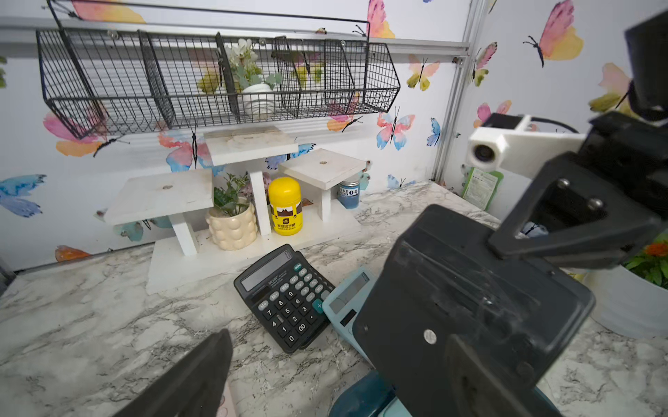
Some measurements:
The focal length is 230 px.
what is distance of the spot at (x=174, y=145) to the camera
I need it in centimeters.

approximately 52.0 cm

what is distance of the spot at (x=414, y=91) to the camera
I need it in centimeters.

approximately 72.6 cm

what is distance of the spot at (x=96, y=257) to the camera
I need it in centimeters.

approximately 50.4 cm

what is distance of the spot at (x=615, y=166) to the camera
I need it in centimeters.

approximately 13.7 cm

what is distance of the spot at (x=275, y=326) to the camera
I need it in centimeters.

approximately 35.7 cm

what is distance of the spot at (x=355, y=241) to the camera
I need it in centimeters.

approximately 57.6 cm

